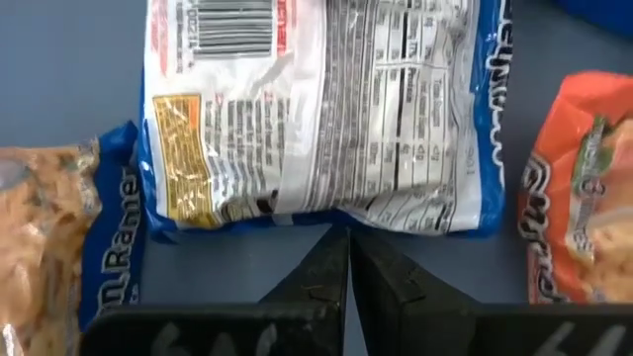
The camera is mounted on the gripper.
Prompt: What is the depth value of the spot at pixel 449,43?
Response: 8.8 cm

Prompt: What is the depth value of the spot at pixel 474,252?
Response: 11.1 cm

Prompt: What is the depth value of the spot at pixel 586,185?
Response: 8.6 cm

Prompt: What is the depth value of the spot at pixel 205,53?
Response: 8.7 cm

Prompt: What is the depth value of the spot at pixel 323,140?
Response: 8.4 cm

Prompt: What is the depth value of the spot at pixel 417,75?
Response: 8.6 cm

